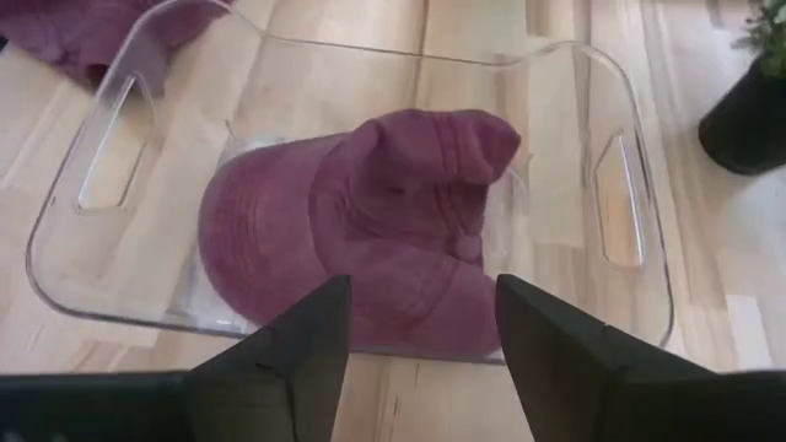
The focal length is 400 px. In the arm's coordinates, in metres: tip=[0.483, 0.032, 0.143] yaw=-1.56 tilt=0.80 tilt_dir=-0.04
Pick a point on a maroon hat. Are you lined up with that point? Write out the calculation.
Maroon hat: pixel (339, 213)
Where the gripper would land if lowered vertically: (397, 348)
Error right in the picture ≈ -0.032 m
Error up in the picture ≈ 0.064 m
Picture right, in the arm's axes = (cos(yaw), sin(yaw)) = (cos(-1.56), sin(-1.56)) = (0.011, -1.000)
Picture up, in the arm's axes = (-sin(yaw), cos(yaw)) = (1.000, 0.011)
Move = error right × picture right + error up × picture up = -0.032 × (0.011, -1.000) + 0.064 × (1.000, 0.011) = (0.064, 0.033) m
New position = tip + move = (0.483, 0.032) + (0.064, 0.033) = (0.547, 0.065) m
Length of the move = √(0.064² + 0.033²) = 0.072 m
Lined up (within 0.02 m)? 0.072 ≥ 0.02, so no
